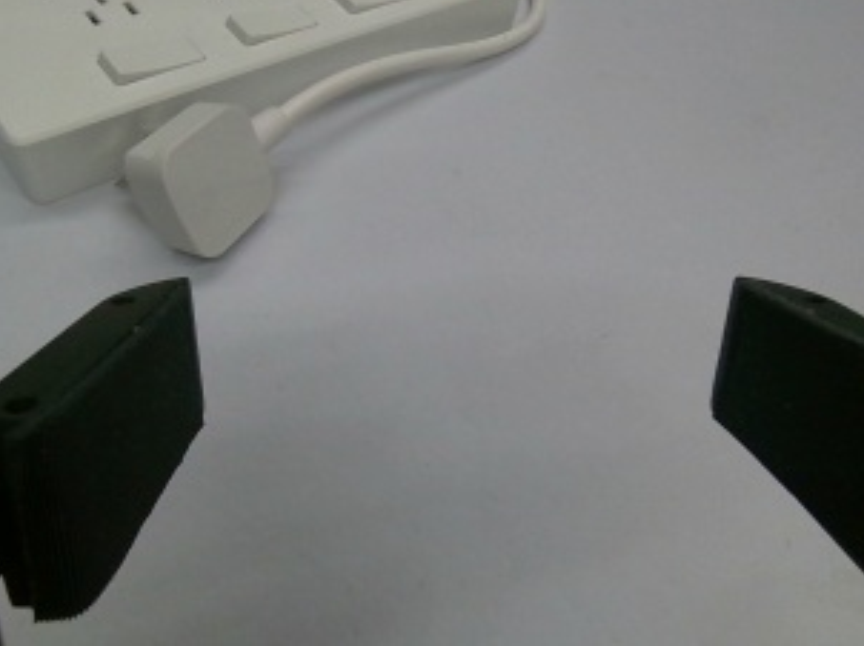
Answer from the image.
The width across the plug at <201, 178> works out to 4 centimetres.
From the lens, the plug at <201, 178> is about 17 centimetres away.
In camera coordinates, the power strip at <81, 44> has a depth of 19 centimetres.
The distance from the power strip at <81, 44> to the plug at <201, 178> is 7 centimetres.
